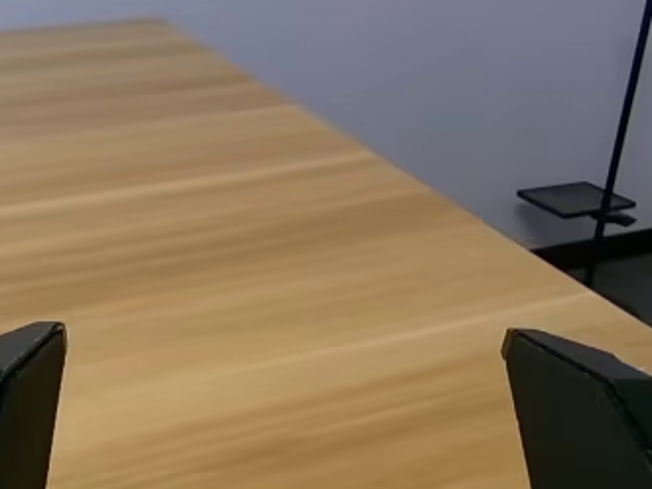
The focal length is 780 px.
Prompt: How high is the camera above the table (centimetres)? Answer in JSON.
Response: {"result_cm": 17.4}

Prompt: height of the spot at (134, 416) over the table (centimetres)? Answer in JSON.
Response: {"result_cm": 0.0}

